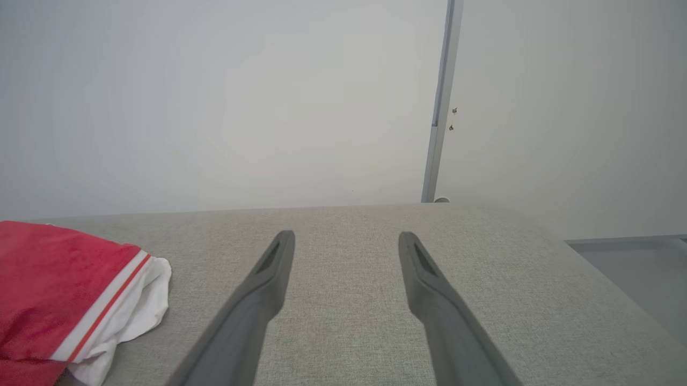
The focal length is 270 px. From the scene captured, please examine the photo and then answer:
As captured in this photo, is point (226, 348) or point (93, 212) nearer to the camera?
point (226, 348)

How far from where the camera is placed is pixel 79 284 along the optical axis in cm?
20.1

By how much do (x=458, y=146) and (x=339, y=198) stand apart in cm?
30.6

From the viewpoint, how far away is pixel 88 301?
0.198 metres

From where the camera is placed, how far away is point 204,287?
266 mm

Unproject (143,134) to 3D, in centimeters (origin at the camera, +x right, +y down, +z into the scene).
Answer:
(-38.7, -11.2, 50.8)

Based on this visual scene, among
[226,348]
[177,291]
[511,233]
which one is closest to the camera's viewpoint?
[226,348]

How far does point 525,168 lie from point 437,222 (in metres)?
0.440

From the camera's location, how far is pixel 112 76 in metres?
0.456

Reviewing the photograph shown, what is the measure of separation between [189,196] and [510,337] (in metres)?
0.599

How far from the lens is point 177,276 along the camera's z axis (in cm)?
28.0

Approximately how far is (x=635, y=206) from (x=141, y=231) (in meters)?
1.212

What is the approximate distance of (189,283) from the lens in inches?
10.66

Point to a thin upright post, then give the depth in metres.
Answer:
[439, 106], 0.572 metres

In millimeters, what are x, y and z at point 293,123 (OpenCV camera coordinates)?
(-98, -137, 526)

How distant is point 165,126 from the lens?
505 millimetres

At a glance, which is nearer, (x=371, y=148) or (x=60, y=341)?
(x=60, y=341)

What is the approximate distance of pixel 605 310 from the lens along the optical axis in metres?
0.241
